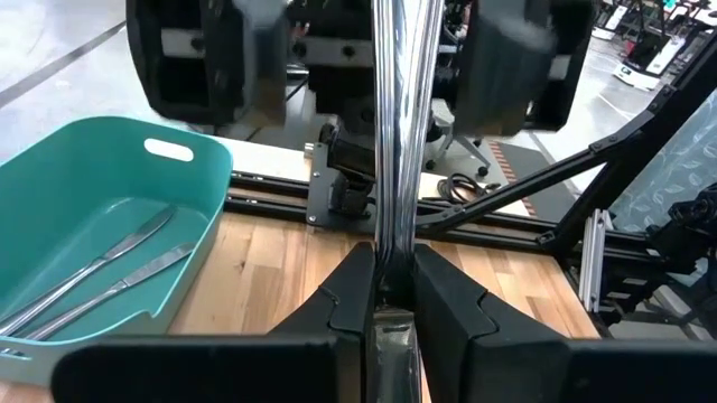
- How far is the silvery metal utensil seen at (x=401, y=122) away from the green tub seen at (x=67, y=179)? Answer in mm. Use a full sentence.
- distance from the silvery metal utensil seen at (x=401, y=122) to the green tub seen at (x=67, y=179) is roughly 472 millimeters
- How far is the surface at (x=157, y=269) away from the surface at (x=387, y=230)? Answer in mm. Use a full sentence.
- distance from the surface at (x=157, y=269) to the surface at (x=387, y=230) is roughly 413 millimeters
- How far is the surface at (x=106, y=88) away from the surface at (x=486, y=176)? Answer in mm. Use a full sentence.
- distance from the surface at (x=106, y=88) to the surface at (x=486, y=176) is roughly 2630 millimeters
- How far is the surface at (x=409, y=72) away from the surface at (x=654, y=64)? Answer in mm. Use a full sentence.
- distance from the surface at (x=409, y=72) to the surface at (x=654, y=64) is roughly 5176 millimeters
- Where along the depth axis is the silvery metal utensil seen at (x=401, y=122), counting from the camera? Answer in mm. Use a full sentence.
- In this image, the depth of the silvery metal utensil seen at (x=401, y=122) is roughly 92 millimeters.
- Estimate the camera's range to the green tub seen at (x=67, y=179). Answer in mm. Use a full sentence.
- The camera is separated from the green tub seen at (x=67, y=179) by 412 millimeters.
- which is nearer, the surface at (x=387, y=230) or the surface at (x=177, y=263)
Use a full sentence.
- Measured from the camera, the closer of the surface at (x=387, y=230) and the surface at (x=177, y=263) is the surface at (x=387, y=230).
- depth from camera for the surface at (x=409, y=72)
Answer in mm. Use a full sentence.
- The z-distance from the camera to the surface at (x=409, y=72) is 90 millimeters.
